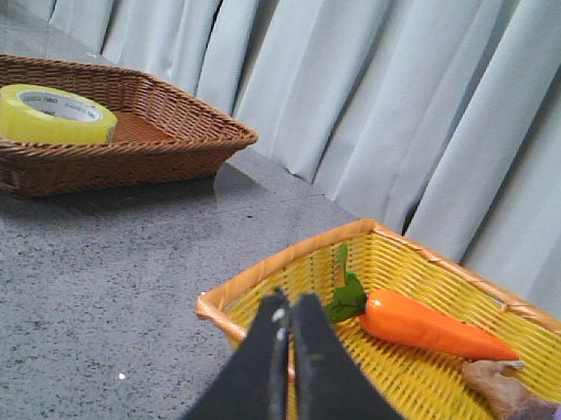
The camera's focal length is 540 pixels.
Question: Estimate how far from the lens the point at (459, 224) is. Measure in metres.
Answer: about 0.671 m

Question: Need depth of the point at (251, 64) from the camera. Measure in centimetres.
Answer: about 84.4 cm

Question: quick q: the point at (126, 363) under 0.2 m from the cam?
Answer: no

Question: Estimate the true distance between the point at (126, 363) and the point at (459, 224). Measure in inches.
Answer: about 18.1 in

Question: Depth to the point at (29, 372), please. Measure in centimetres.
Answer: about 32.0 cm

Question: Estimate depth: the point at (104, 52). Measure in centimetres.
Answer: about 106.6 cm

